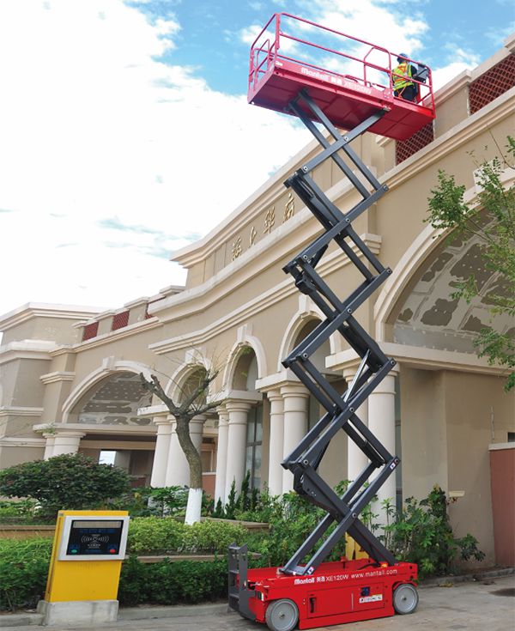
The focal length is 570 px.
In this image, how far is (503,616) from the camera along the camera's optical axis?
7.29 meters

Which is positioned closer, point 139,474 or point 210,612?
point 210,612

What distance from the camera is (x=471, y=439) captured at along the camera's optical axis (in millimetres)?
11930

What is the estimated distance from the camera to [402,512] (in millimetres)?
10430

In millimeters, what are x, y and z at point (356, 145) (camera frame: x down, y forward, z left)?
(-3948, 13242, -2303)

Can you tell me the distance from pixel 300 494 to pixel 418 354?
201 inches

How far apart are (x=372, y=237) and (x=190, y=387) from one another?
10.4 meters

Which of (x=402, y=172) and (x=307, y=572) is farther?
(x=402, y=172)

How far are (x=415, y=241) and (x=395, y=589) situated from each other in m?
6.06

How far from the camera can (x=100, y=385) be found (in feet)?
89.4

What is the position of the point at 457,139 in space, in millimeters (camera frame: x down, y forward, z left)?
(-3089, 10008, -3519)

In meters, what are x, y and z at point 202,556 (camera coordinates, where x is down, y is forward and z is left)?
(3.95, 9.33, 0.89)

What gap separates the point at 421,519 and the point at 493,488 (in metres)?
2.70

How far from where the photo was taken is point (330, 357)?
11828mm

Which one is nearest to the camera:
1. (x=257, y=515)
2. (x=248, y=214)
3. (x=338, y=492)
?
(x=338, y=492)

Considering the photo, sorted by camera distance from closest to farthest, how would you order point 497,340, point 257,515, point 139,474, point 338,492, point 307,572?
point 307,572
point 497,340
point 338,492
point 257,515
point 139,474

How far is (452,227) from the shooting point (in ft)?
30.6

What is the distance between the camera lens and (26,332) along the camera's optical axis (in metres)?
31.2

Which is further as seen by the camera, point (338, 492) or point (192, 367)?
point (192, 367)

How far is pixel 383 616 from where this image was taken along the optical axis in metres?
7.07

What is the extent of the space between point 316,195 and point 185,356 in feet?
39.7

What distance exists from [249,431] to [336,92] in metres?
12.9

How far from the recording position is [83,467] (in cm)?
1447
